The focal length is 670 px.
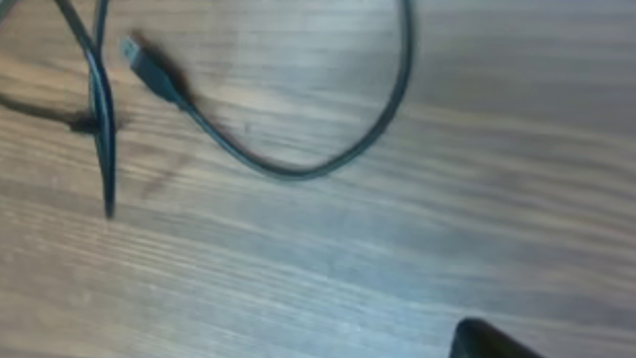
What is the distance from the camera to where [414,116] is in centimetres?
30.6

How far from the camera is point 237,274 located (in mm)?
344

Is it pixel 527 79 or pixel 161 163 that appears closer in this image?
pixel 527 79

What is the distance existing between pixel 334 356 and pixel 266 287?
0.153ft

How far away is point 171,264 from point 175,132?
0.235 ft

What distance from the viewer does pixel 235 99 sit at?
31.9 cm

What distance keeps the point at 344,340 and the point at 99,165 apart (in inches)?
5.99

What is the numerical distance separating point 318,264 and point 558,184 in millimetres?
111

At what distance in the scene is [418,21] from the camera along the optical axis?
0.29 meters

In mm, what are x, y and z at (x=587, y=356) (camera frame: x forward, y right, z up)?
(320, 112, -74)

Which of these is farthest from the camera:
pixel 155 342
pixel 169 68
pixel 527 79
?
pixel 155 342

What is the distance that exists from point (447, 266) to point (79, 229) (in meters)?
0.19

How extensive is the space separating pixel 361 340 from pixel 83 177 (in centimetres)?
16.4

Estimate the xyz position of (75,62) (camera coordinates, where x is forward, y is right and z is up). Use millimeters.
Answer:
(330, -127, 60)

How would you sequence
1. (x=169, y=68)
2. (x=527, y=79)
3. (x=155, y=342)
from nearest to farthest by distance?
(x=527, y=79) < (x=169, y=68) < (x=155, y=342)

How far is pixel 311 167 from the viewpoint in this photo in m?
0.32

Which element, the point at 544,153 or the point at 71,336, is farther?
the point at 71,336

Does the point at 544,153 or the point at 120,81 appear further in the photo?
the point at 120,81

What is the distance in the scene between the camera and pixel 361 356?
1.124 feet

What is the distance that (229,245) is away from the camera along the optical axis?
34.1cm

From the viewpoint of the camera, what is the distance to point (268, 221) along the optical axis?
333 millimetres

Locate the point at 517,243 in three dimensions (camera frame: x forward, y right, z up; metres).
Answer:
(0.312, 0.083, -0.027)

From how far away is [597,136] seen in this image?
294mm
